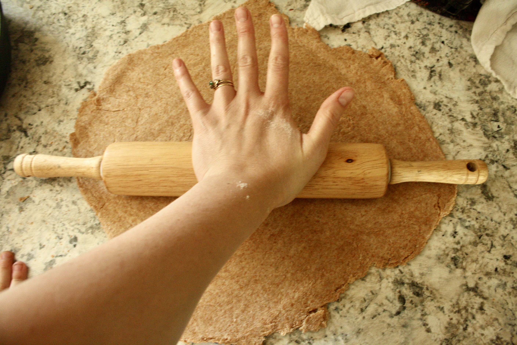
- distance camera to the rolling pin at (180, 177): 356 millimetres
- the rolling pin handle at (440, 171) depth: 360 millimetres
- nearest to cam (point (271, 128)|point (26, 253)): Point (271, 128)
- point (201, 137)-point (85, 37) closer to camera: Point (201, 137)
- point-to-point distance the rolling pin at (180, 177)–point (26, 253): 179 millimetres
